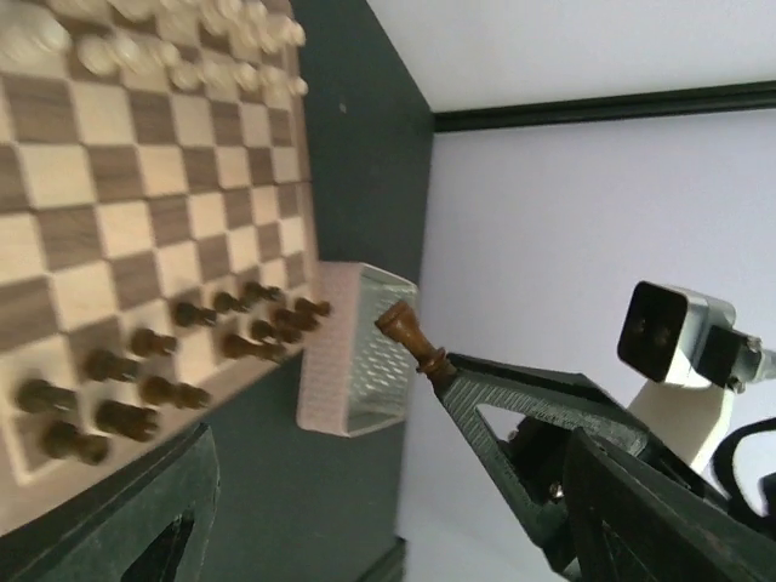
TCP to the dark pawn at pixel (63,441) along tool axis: 10 cm.
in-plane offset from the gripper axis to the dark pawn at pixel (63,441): 16 cm to the left / 9 cm down.
